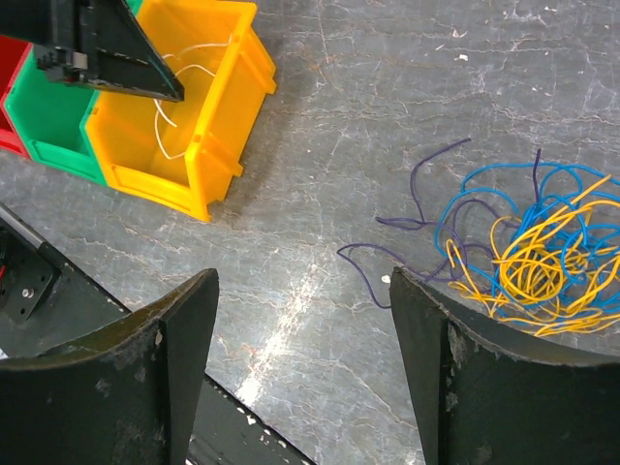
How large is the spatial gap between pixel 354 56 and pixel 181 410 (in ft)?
1.12

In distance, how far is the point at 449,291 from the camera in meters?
0.29

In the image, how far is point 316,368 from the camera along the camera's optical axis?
0.30 meters

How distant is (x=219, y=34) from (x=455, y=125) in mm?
228

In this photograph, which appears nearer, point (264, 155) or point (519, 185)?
point (519, 185)

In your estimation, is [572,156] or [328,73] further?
[328,73]

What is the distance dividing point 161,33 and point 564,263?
1.295 feet

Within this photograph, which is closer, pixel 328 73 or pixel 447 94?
pixel 447 94

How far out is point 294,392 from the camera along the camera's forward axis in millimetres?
304

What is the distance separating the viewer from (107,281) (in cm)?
38.5

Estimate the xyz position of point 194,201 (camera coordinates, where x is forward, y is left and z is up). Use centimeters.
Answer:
(32.1, 9.7, 2.6)

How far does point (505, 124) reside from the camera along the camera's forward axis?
0.989ft

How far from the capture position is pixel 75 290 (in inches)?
15.44

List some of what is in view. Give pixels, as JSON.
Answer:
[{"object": "tangled cables", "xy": [534, 254]}]

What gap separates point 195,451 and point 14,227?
1.116ft

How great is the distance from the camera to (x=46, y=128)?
405mm

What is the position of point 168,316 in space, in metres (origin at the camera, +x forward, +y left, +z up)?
(0.097, 0.036, -0.021)

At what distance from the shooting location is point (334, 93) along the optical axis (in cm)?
35.4
